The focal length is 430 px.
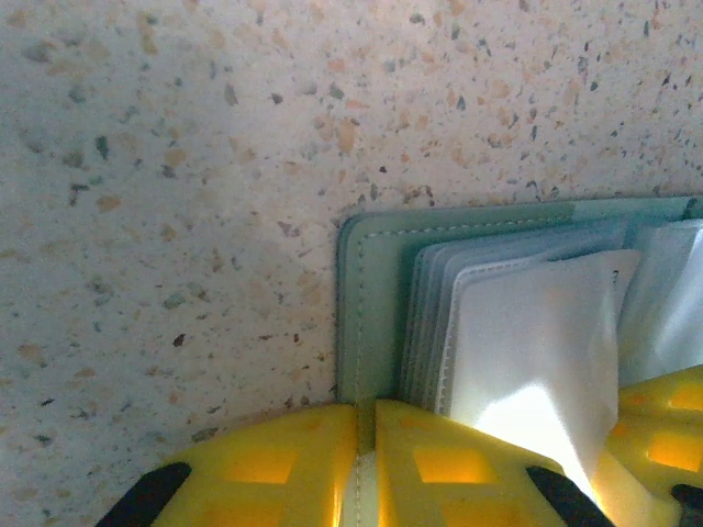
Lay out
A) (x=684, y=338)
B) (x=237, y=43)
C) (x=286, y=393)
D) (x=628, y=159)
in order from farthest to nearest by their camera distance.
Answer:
1. (x=684, y=338)
2. (x=628, y=159)
3. (x=286, y=393)
4. (x=237, y=43)

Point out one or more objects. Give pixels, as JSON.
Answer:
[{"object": "clear sleeves", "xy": [439, 318]}]

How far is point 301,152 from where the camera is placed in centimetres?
7.0

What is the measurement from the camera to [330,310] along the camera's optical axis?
8.2cm

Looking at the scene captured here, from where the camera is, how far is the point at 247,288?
7.3cm

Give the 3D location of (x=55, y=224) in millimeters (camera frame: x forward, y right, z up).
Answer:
(59, -41, 5)

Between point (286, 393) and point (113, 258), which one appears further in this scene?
point (286, 393)

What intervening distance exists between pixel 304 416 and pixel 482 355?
0.04 metres

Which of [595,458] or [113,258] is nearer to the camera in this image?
[113,258]

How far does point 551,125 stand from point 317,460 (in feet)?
0.27

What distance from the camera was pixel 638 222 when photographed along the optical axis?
0.363 ft

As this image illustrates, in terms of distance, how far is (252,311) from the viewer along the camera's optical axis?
7.5cm

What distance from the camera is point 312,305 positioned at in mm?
80

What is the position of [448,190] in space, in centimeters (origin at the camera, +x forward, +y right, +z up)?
(8.6, 1.9, 1.4)

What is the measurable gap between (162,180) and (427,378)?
0.193 ft

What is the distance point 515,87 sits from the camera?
0.09 m

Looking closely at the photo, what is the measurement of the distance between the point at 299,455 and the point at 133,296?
0.117ft

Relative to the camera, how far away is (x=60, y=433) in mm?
67
